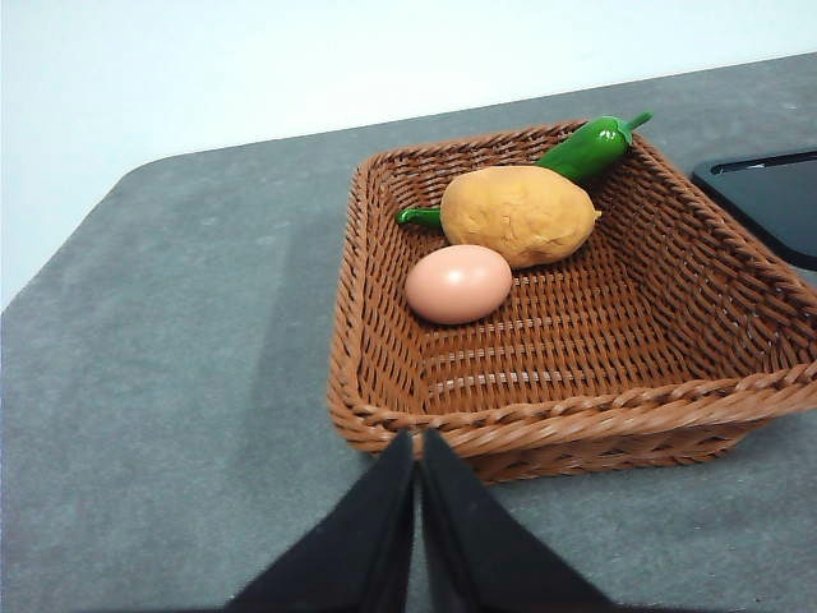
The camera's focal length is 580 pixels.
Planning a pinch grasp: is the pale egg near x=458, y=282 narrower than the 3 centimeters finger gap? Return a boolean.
false
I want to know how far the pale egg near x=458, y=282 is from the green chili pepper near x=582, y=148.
roughly 14.4 centimeters
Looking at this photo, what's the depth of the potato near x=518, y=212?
roughly 33.3 centimeters
